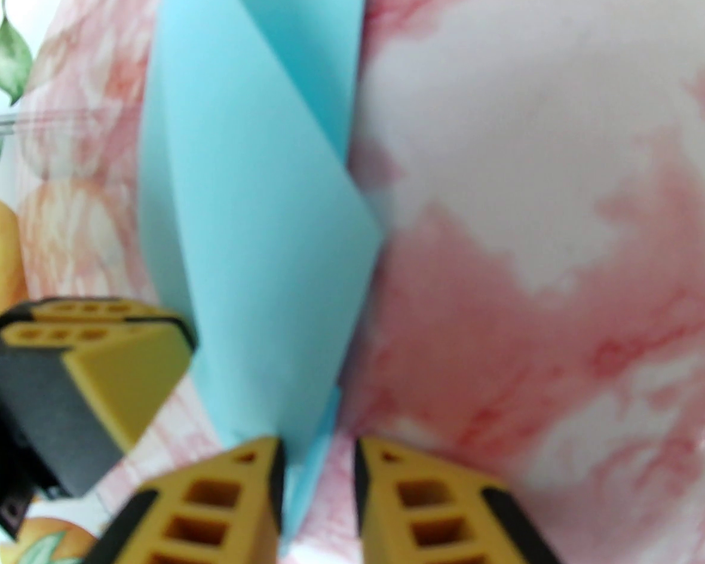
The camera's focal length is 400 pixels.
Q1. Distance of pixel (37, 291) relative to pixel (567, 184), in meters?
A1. Approximately 0.553 meters.

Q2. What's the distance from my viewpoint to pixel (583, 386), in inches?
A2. Roughly 2.4 inches.

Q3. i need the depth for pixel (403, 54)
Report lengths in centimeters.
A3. That's 6.7 centimeters.

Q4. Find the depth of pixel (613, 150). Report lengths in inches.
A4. About 2.0 inches from the camera.

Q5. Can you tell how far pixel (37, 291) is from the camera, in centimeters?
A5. The camera is 39.0 centimeters from pixel (37, 291).

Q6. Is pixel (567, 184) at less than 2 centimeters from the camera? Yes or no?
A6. no

